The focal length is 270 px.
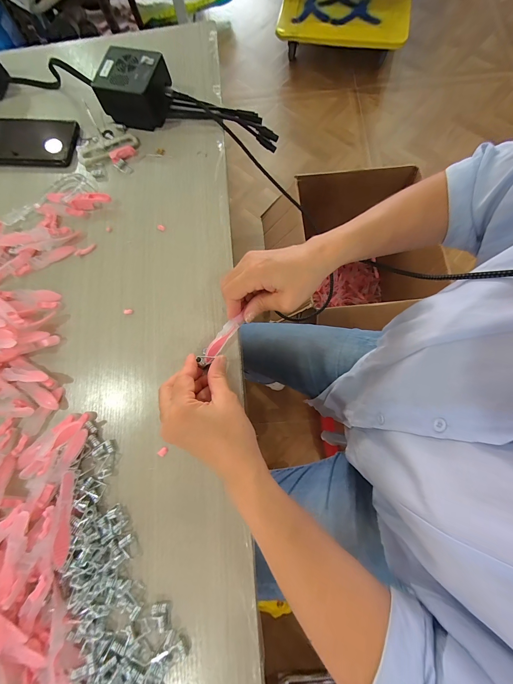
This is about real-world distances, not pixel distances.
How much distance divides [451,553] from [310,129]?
5.217 ft

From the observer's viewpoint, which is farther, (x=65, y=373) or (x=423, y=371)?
(x=65, y=373)

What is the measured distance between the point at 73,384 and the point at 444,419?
0.376 m

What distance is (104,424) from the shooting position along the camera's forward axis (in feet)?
0.954

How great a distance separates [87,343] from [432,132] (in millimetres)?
1643

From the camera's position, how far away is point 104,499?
274mm

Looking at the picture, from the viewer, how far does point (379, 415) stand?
0.296 metres

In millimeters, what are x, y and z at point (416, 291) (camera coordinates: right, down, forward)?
(568, -181, 949)

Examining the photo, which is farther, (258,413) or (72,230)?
(258,413)

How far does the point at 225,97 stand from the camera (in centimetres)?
145.3

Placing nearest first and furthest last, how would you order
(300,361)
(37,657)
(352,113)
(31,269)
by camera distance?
(37,657)
(31,269)
(300,361)
(352,113)

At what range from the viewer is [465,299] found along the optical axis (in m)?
0.212

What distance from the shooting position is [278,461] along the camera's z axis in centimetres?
95.4

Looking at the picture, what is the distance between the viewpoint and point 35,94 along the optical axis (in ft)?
1.370

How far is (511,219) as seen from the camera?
0.238m

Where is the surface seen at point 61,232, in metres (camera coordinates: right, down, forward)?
(-0.248, -0.140, 0.342)

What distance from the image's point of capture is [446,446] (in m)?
0.215

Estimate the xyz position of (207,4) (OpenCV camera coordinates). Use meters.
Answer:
(-0.264, -1.833, 1.454)

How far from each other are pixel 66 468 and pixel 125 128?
1.455ft

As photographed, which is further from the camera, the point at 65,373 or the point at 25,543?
the point at 65,373

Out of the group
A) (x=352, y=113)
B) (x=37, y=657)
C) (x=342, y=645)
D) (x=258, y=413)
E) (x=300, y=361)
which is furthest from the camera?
(x=352, y=113)

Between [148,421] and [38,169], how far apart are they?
384 millimetres

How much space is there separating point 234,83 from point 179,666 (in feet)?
6.657
